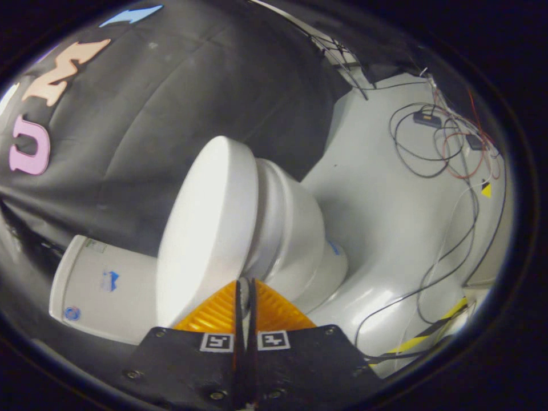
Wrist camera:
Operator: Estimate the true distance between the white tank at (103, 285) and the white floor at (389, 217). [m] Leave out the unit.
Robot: 0.746
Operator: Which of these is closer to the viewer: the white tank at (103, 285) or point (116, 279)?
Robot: white tank at (103, 285)
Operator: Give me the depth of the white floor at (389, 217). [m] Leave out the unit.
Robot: 0.412
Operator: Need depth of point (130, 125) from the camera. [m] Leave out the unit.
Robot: 0.431
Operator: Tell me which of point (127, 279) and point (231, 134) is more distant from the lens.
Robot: point (231, 134)
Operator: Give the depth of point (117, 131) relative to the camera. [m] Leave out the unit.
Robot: 0.419
